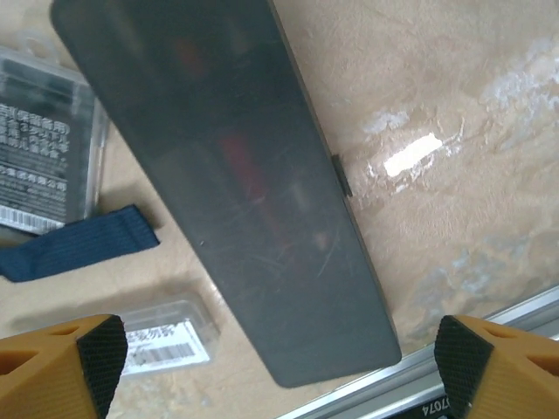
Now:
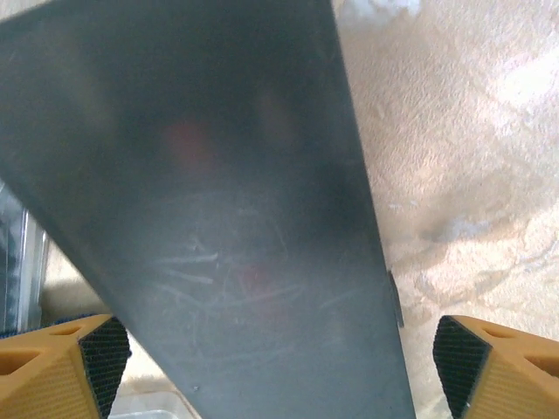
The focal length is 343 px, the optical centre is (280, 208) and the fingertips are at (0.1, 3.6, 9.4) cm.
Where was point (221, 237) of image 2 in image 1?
[209, 115]
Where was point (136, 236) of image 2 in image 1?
[157, 119]
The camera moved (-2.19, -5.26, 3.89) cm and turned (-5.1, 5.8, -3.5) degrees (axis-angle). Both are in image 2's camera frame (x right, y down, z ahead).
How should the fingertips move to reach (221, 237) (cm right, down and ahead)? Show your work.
In image 1: (209, 115)
Lens distortion: small
Corrected for the turn = (209, 115) rotated by (5.1, -5.8, 3.5) degrees = (176, 73)
Disparity in y = 73 - 237 = -164 px
Pixels from centre = 73 - 208 = -135 px
Depth = (focal length * move down - pixels from centre * move ahead) / disparity = (343 * (-5.26) - (-135) * 3.89) / (-164) = (-1804.18 - (-525.15)) / (-164) = -1279.03 / (-164) = 7.8 cm
Right of the camera = (x - centre x) * depth / focal length = (221 - 280) * 7.8 / 343 = -1.3 cm
Down from the camera = (y - centre y) * depth / focal length = (237 - 208) * 7.8 / 343 = 0.7 cm
From the fingertips = (right, down, depth) - fingertips = (-1.3, 0.7, 7.8) - (0.1, 3.6, 9.4) = (-1.4, -2.9, -1.6) cm
Is that point where the fingertips would close? no
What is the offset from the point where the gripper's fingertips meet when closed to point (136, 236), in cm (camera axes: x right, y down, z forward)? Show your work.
In image 1: (157, 119)
Lens distortion: small
Corrected for the turn = (157, 119) rotated by (5.1, -5.8, 3.5) degrees = (119, 72)
Disparity in y = 72 - 236 = -164 px
Pixels from centre = 72 - 208 = -136 px
Depth = (focal length * move down - pixels from centre * move ahead) / disparity = (343 * (-5.26) - (-136) * 3.89) / (-164) = (-1804.18 - (-529.04)) / (-164) = -1275.14 / (-164) = 7.8 cm
Right of the camera = (x - centre x) * depth / focal length = (136 - 280) * 7.8 / 343 = -3.3 cm
Down from the camera = (y - centre y) * depth / focal length = (236 - 208) * 7.8 / 343 = 0.6 cm
From the fingertips = (right, down, depth) - fingertips = (-3.3, 0.6, 7.8) - (0.1, 3.6, 9.4) = (-3.4, -3.0, -1.6) cm
Is that point where the fingertips would close? no
